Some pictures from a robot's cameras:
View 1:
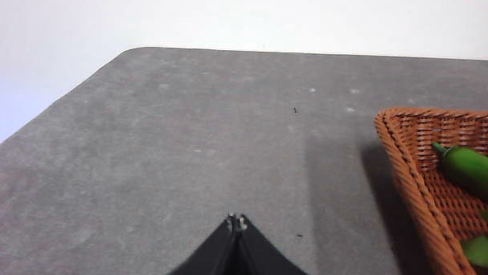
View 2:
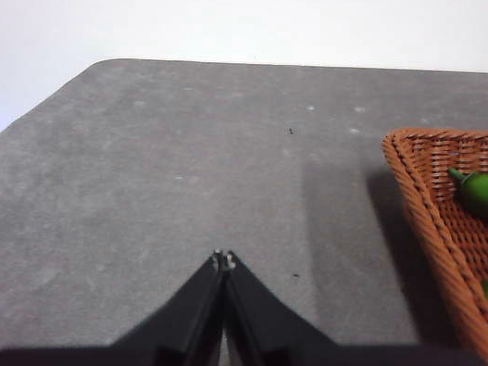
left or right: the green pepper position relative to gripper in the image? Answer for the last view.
right

